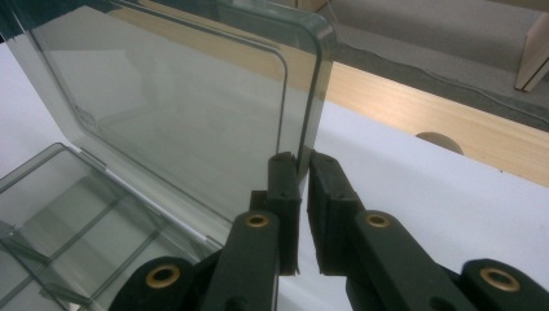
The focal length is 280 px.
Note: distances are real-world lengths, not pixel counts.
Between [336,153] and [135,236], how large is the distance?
0.574 ft

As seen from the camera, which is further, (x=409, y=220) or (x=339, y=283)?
(x=409, y=220)

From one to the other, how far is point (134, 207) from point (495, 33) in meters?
2.004

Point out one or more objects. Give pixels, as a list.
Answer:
- lid (194, 110)

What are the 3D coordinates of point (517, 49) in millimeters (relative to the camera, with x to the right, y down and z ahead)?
(1245, -541, 1433)

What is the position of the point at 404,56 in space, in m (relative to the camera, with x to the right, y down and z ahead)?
(0.668, -0.507, 1.433)

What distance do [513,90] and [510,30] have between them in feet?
1.827

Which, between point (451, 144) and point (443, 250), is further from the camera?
point (451, 144)

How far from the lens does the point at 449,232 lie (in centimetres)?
20.3

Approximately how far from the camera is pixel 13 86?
1.057ft

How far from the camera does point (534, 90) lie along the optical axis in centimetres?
123.6

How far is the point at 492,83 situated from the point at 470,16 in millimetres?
644

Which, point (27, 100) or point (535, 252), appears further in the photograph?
point (27, 100)

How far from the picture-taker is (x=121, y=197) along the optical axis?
8.97 inches

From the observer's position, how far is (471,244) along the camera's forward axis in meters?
0.197

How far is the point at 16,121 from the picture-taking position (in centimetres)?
28.8

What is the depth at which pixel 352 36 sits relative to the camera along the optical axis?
155.2 cm

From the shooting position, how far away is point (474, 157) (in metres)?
0.268
